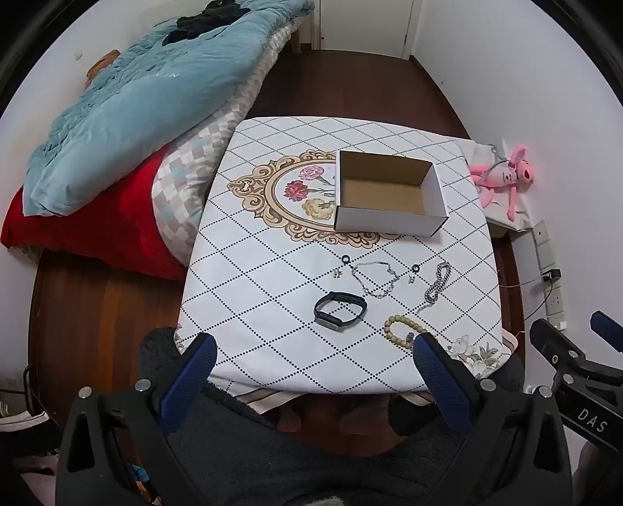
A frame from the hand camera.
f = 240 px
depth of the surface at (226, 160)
45.0 cm.

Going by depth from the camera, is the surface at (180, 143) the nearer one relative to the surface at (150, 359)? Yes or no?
No.

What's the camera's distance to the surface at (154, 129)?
34.9 cm.

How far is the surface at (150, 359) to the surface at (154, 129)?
44.2 cm.

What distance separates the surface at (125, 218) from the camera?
40.5 cm.

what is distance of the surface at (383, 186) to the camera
42.2 cm.

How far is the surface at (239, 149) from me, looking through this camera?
46.2 cm.

